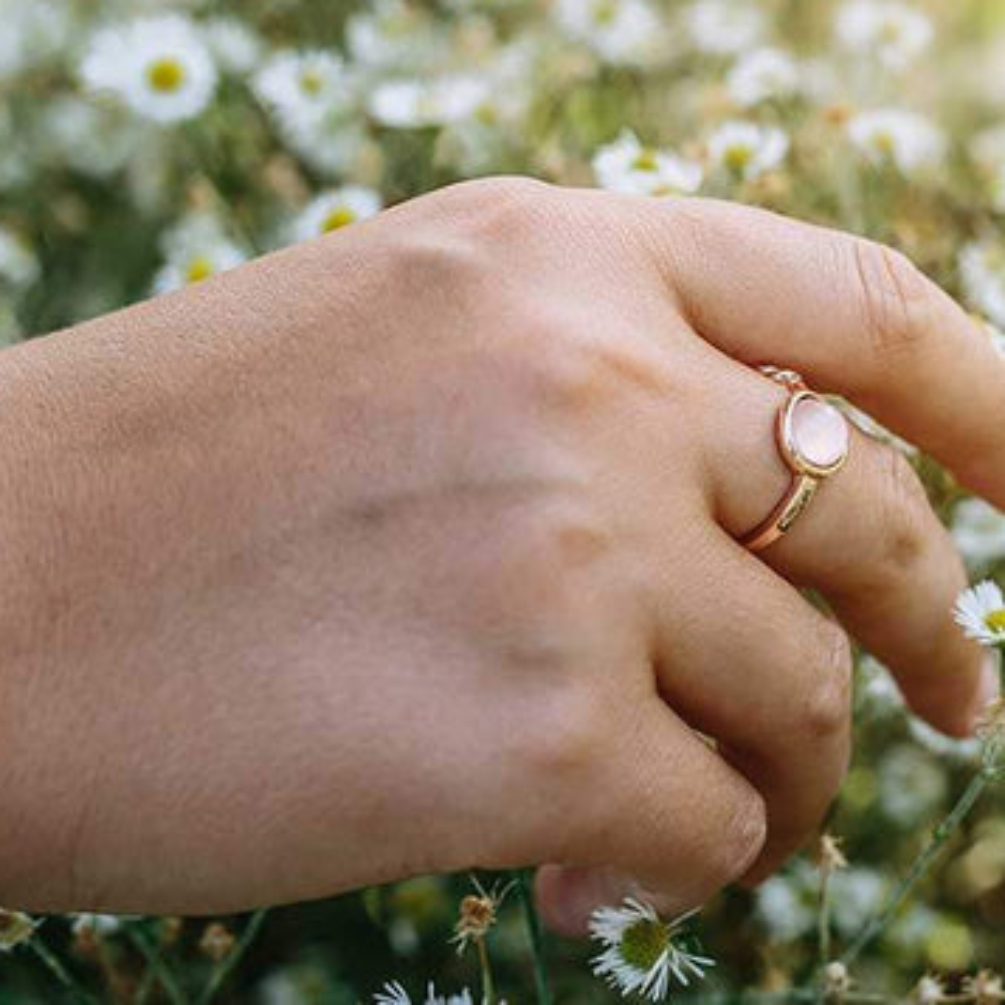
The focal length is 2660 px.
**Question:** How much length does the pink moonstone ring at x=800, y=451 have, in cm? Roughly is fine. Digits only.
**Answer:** 2

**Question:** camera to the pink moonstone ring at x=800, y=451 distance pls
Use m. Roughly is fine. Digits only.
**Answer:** 0.32

